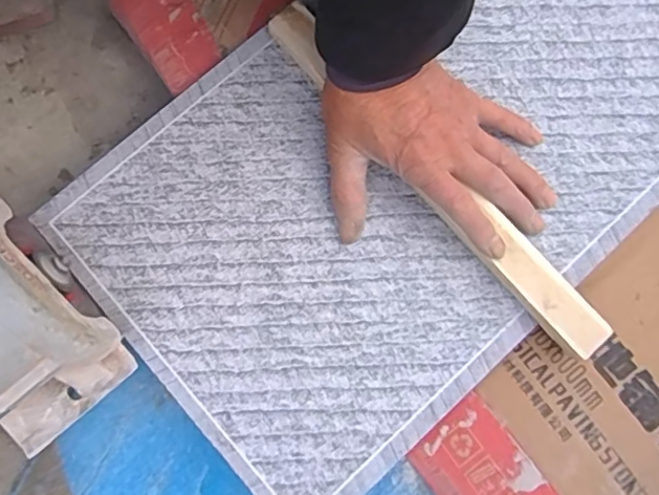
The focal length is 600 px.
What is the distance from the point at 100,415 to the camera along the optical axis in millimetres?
475

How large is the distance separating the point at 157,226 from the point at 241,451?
16.7 centimetres

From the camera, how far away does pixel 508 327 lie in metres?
0.441

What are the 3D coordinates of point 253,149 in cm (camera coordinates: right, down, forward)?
(-5.7, -7.4, 44.2)

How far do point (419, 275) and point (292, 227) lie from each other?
0.098 m

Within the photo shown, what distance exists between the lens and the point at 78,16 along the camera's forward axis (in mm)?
529

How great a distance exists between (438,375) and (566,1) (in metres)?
0.308

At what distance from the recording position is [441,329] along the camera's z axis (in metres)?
0.438

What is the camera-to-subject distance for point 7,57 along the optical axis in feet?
1.712

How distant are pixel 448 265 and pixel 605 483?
180 millimetres

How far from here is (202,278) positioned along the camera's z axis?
0.432m

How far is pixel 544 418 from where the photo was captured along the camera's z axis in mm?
441

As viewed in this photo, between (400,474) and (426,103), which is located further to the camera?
(400,474)

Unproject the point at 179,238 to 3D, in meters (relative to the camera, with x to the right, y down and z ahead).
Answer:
(-0.108, -0.008, 0.433)

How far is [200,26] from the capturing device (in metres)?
0.466

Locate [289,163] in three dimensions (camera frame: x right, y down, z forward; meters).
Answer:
(-0.030, -0.064, 0.443)

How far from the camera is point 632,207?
45.6 centimetres

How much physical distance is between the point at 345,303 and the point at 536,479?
17.6 cm

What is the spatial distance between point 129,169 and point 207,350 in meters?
0.143

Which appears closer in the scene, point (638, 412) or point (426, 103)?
point (426, 103)
